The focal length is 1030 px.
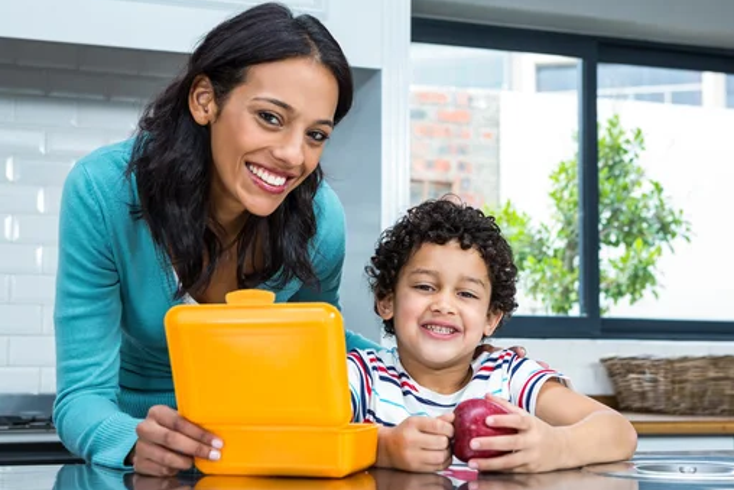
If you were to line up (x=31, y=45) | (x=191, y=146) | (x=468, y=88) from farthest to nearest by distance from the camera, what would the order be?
(x=468, y=88)
(x=31, y=45)
(x=191, y=146)

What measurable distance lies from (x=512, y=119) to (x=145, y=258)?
218 cm

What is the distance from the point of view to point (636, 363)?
114 inches

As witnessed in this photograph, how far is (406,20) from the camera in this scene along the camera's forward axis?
2.58m

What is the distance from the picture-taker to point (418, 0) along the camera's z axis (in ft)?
10.4

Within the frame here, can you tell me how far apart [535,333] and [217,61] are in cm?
209

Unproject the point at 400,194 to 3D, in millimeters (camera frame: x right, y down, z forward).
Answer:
(83, -124, 2521)

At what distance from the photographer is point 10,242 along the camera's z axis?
104 inches

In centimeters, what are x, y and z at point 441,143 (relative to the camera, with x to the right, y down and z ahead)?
(27, -37, 371)

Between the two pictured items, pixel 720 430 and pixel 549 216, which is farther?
pixel 549 216

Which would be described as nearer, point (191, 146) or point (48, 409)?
point (191, 146)

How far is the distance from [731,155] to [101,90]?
224 centimetres

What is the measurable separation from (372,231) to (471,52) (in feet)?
3.63

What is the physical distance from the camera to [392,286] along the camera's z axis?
1.62 meters

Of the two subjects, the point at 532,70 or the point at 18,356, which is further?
the point at 532,70

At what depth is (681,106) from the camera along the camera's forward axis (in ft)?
12.0

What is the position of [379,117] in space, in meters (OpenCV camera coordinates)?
(0.03, -0.31, 2.53)

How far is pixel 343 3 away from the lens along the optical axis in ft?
8.28

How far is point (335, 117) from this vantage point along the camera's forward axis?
1.57 metres

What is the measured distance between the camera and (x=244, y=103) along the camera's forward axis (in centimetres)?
138

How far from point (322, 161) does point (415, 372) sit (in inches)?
51.4

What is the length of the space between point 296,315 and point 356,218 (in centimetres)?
167

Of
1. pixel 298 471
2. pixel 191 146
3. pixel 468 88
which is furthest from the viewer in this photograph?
pixel 468 88
